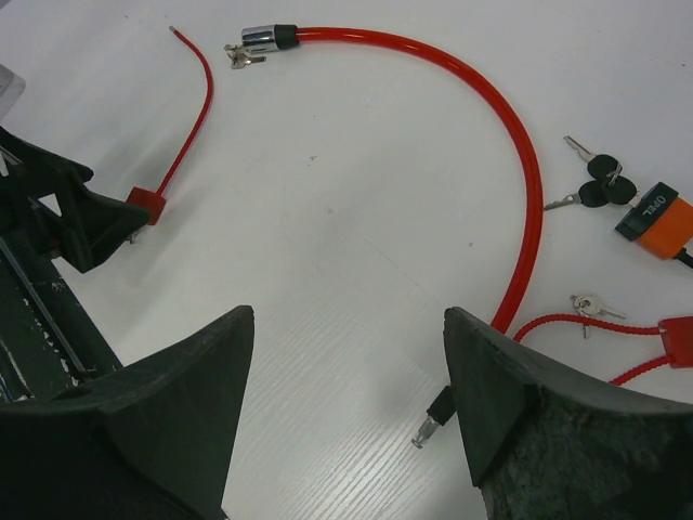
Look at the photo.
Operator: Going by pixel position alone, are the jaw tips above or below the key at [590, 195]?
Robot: below
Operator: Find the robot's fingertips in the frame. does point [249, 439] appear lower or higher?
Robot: lower
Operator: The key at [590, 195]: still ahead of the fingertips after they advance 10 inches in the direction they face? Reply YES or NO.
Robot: NO
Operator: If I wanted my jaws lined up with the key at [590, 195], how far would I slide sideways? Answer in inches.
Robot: 7.6 inches to the right
